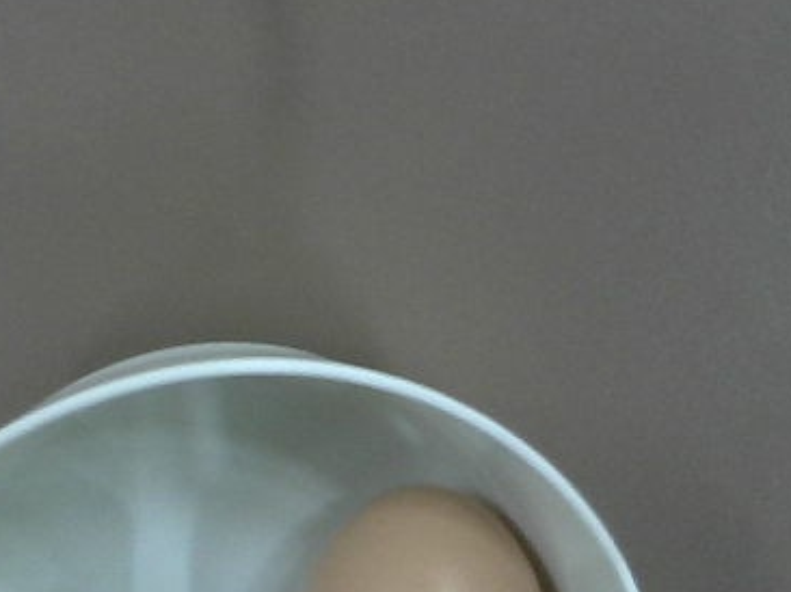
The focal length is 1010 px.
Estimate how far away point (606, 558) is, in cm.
16.3
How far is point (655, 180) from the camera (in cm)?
17.8
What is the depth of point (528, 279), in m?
0.18
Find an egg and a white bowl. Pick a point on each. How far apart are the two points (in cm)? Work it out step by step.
Egg: at (428, 580), depth ≈ 15.2 cm
White bowl: at (154, 510), depth ≈ 17.5 cm
Offset across the image ≈ 4.5 cm
Depth offset = 17.5 − 15.2 = 2.3 cm
Distance = √(offset across the image² + depth offset²) = √(4.5² + 2.3²) = 5.1 cm
